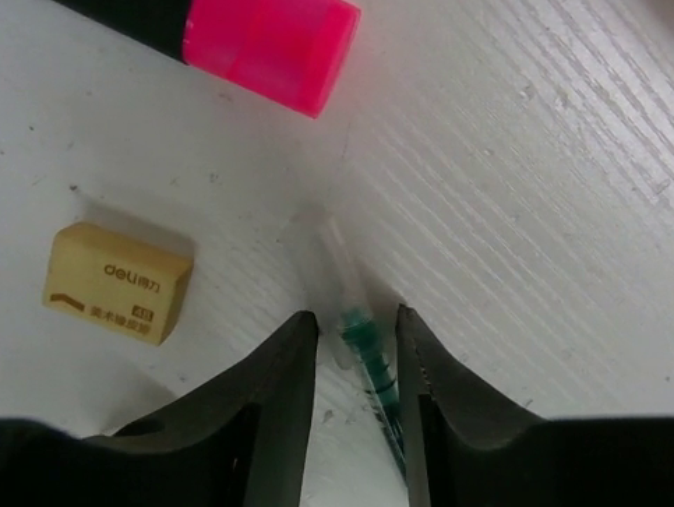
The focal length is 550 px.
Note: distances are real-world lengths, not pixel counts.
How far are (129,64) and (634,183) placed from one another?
0.416 feet

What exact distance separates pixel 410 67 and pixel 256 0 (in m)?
0.038

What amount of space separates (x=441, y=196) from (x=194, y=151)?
2.48 inches

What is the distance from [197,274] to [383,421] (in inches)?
2.64

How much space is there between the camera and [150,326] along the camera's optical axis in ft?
0.475

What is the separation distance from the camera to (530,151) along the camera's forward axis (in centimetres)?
13.1

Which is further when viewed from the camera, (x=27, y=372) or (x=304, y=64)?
(x=27, y=372)

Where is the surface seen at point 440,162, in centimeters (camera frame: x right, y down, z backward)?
(2.5, -2.2, -13.4)

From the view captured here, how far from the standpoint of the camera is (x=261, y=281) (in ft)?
0.492

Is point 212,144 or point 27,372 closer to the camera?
point 212,144

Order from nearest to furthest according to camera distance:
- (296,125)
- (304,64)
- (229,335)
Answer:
(304,64) < (296,125) < (229,335)

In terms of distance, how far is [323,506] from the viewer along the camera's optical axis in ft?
0.563

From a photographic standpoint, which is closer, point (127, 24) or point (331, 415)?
point (127, 24)

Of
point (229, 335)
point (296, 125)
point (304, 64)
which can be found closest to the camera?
point (304, 64)

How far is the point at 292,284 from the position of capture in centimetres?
14.9

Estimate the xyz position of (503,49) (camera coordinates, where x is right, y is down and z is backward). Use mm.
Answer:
(38, -47, -125)

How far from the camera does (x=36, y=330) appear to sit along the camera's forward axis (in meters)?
0.163

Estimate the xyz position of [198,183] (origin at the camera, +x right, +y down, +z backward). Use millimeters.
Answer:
(-35, -18, -144)

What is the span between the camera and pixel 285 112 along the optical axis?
5.32 inches

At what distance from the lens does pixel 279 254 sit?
0.147 meters

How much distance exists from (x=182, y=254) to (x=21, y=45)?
0.063 m

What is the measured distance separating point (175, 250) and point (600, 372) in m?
0.120

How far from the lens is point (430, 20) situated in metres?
0.125
